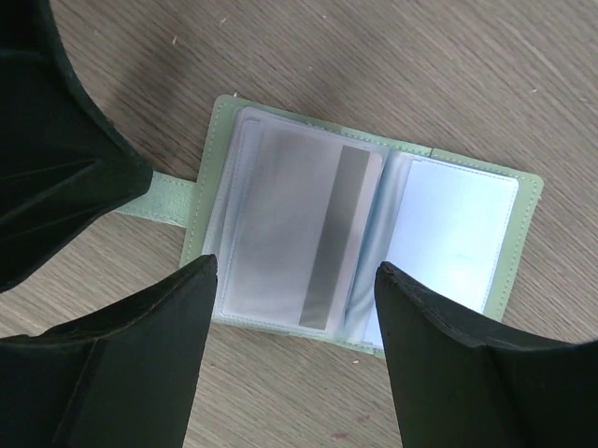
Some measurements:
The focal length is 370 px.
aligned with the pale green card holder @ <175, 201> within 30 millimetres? No
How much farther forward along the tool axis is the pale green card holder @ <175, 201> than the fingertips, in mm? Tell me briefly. Roughly 33 millimetres.
